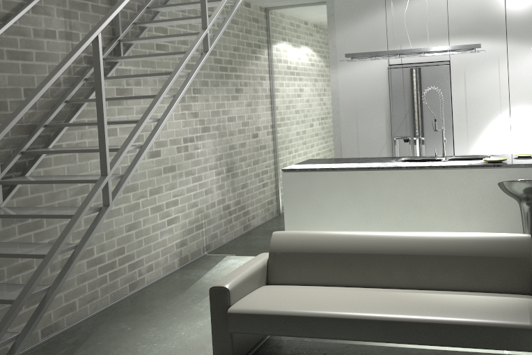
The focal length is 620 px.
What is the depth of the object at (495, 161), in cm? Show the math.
Endpoints: (483, 161), (505, 161)
True size ≈ 20.1 cm
Size in pixels = 505 − 483 = 22 px
Depth = focal length × true size / size in pixels = 620 × 20.1 / 22 = 566.5 cm
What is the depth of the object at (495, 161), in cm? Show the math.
Endpoints: (483, 161), (505, 161)
True size ≈ 20.3 cm
Size in pixels = 505 − 483 = 22 px
Depth = focal length × true size / size in pixels = 620 × 20.3 / 22 = 572.1 cm
